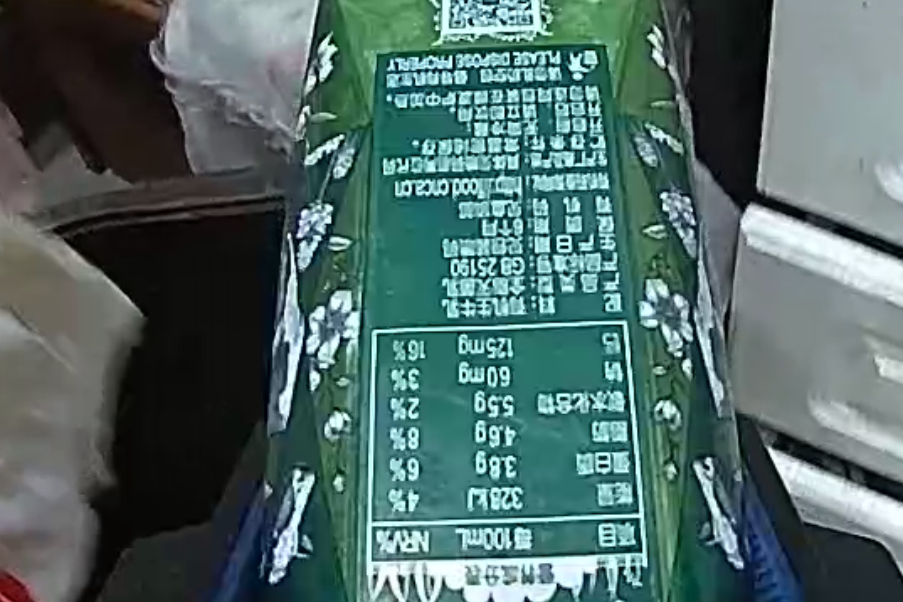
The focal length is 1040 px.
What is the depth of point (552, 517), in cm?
8.9
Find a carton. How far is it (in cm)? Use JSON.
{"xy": [510, 456], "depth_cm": 9.2}
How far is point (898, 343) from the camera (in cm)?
47.1
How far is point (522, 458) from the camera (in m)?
0.092
